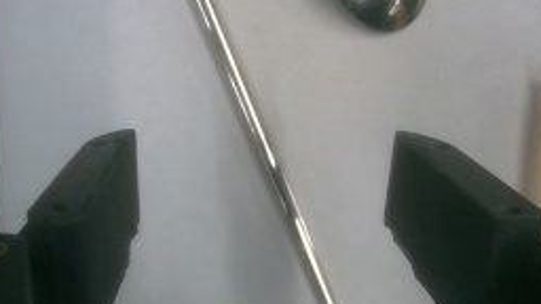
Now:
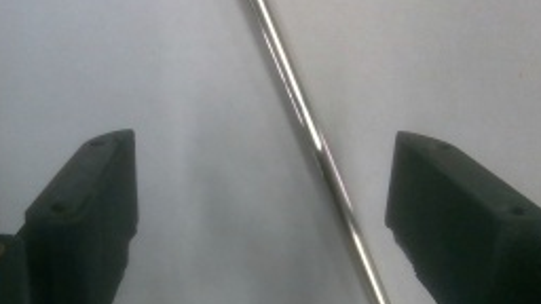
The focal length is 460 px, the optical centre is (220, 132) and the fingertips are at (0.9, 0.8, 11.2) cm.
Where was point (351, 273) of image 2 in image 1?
[310, 293]
